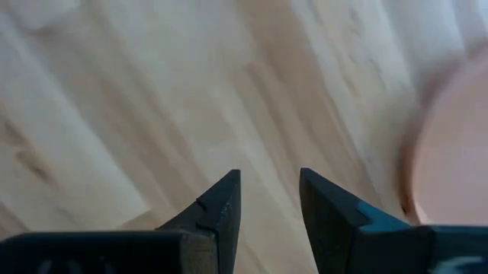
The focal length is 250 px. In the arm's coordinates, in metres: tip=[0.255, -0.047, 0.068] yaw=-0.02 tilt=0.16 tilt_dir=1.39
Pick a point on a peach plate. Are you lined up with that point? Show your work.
Peach plate: pixel (450, 152)
Going straight down, the gripper lands at: (259, 140)
Gap right in the picture ~ 0.156 m
Gap up in the picture ~ -0.011 m
Picture right, in the arm's axes = (cos(yaw), sin(yaw)) = (cos(-0.02), sin(-0.02)) = (1.000, -0.020)
Picture up, in the arm's axes = (-sin(yaw), cos(yaw)) = (0.020, 1.000)
Move = gap right * picture right + gap up * picture up = 0.156 * (1.000, -0.020) + (-0.011) * (0.020, 1.000) = (0.156, -0.014) m
Target = tip + move = (0.255, -0.047) + (0.156, -0.014) = (0.411, -0.061) m
Distance to move = sqrt(0.156**2 + (-0.014)**2) = 0.157 m
Lined up (within 0.02 m)? 0.157 >= 0.02, so no
